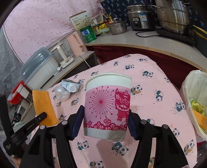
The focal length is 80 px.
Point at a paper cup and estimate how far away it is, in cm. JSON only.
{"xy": [108, 107], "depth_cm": 9.2}
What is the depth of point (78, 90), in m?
0.319
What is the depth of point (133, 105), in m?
0.195
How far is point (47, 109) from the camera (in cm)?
20.1
